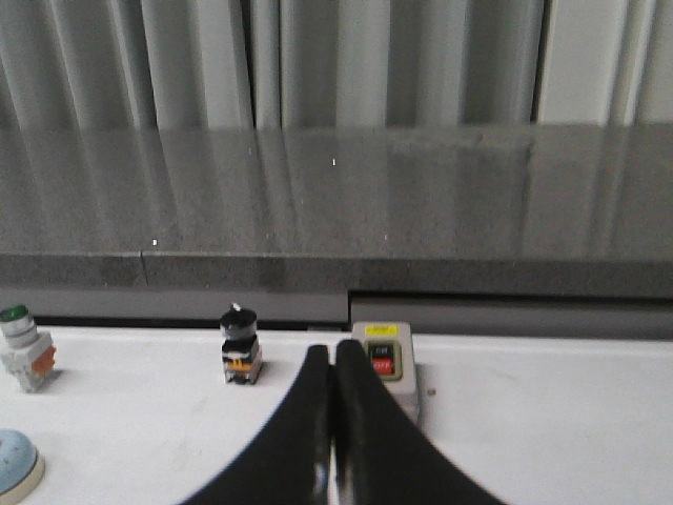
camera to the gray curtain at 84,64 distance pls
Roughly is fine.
The gray curtain at 84,64 sits about 1.16 metres away.

